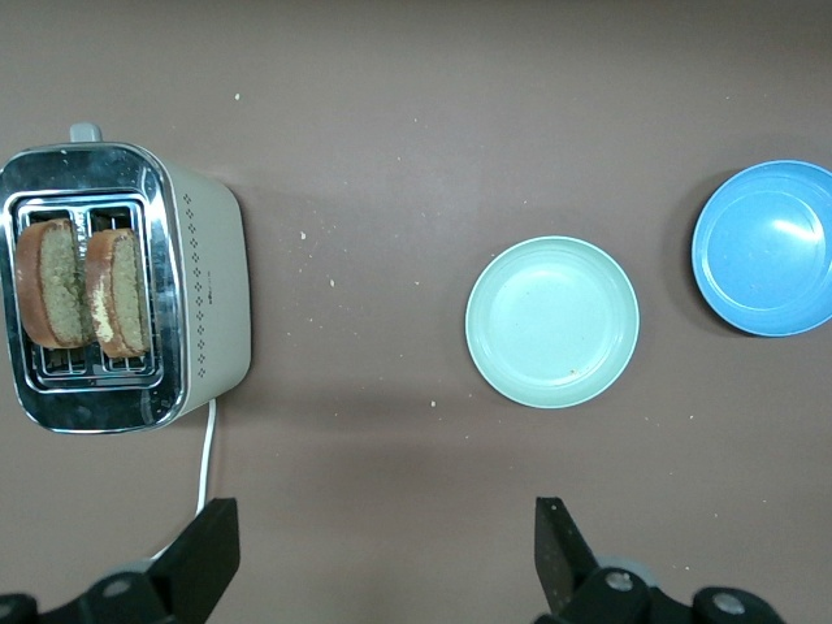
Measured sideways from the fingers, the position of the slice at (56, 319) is 274 mm to the left.
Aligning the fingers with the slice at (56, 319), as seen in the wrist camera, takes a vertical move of 41 mm up.
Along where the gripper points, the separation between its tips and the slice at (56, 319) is 229 mm.
